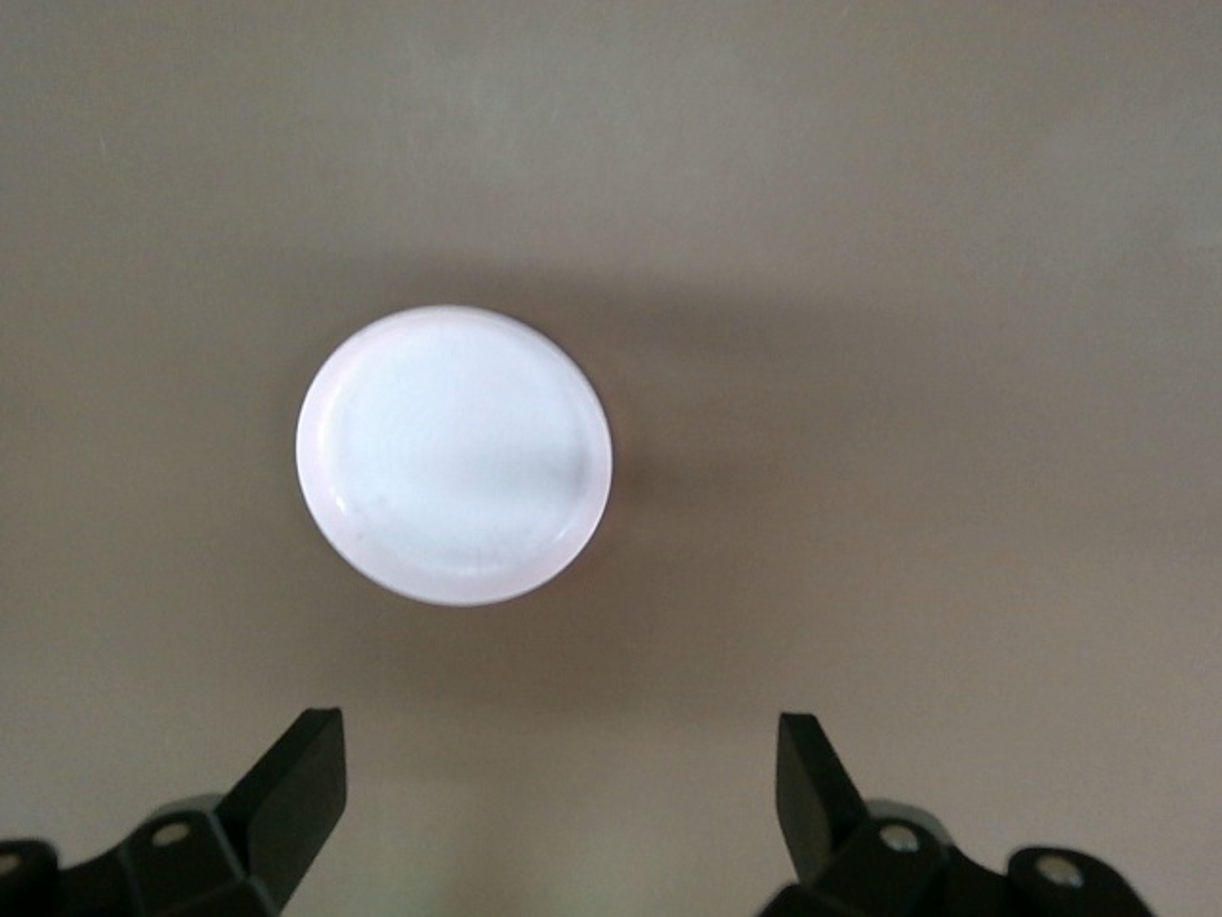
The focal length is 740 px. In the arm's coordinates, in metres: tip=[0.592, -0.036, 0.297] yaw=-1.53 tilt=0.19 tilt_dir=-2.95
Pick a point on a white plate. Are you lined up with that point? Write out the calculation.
White plate: at (455, 438)
Going straight down, the gripper lands at: (577, 415)
Error right in the image ≈ -0.075 m
Error up in the image ≈ -0.014 m
Image right, in the arm's axes = (cos(yaw), sin(yaw)) = (cos(-1.53), sin(-1.53)) = (0.041, -0.999)
Image up, in the arm's axes = (-sin(yaw), cos(yaw)) = (0.999, 0.041)
Move = error right × image right + error up × image up = -0.075 × (0.041, -0.999) + (-0.014) × (0.999, 0.041) = (-0.017, 0.074) m
Goal = tip + move = (0.592, -0.036) + (-0.017, 0.074) = (0.575, 0.038) m
Distance to move = √((-0.017)² + 0.074²) = 0.076 m
Lined up (within 0.02 m)? 0.076 ≥ 0.02, so no
